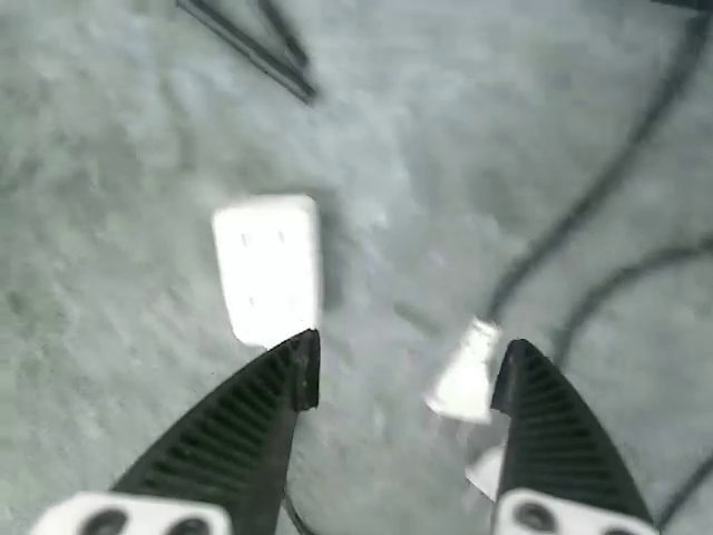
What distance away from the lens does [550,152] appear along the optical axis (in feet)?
0.549

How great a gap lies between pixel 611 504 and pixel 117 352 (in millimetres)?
176

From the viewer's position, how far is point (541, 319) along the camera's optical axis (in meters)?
0.191

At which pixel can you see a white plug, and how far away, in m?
[462,373], 0.195 m

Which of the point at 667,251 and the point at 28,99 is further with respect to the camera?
the point at 667,251

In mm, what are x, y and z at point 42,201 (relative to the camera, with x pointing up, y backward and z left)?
(23, -172, 111)

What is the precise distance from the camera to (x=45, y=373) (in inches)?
7.86

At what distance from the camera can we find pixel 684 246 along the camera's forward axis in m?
0.181

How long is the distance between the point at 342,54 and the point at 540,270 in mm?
101

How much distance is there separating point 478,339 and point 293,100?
0.354 feet

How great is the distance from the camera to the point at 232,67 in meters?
0.156

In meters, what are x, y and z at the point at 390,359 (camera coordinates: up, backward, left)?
(-0.036, -0.198, -0.009)

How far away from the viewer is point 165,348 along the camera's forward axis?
0.639 feet

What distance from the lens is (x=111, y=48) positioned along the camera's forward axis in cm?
15.4

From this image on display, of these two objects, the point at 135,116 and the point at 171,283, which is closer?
the point at 135,116

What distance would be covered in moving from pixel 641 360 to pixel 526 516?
0.465ft

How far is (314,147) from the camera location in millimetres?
166

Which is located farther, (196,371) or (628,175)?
(196,371)
